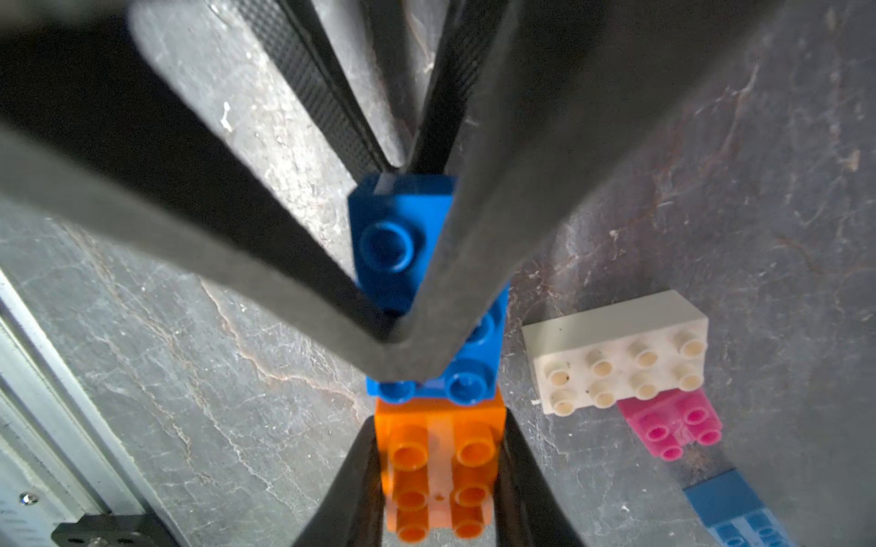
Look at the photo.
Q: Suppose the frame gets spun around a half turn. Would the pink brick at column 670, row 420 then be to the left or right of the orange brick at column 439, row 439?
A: left
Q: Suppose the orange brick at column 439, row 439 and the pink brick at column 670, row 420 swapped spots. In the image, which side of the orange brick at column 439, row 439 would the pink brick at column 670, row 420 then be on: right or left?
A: left
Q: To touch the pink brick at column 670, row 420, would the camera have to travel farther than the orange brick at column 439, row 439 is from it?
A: yes
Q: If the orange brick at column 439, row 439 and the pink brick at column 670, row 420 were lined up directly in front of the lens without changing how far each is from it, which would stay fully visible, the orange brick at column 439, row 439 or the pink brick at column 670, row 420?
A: the orange brick
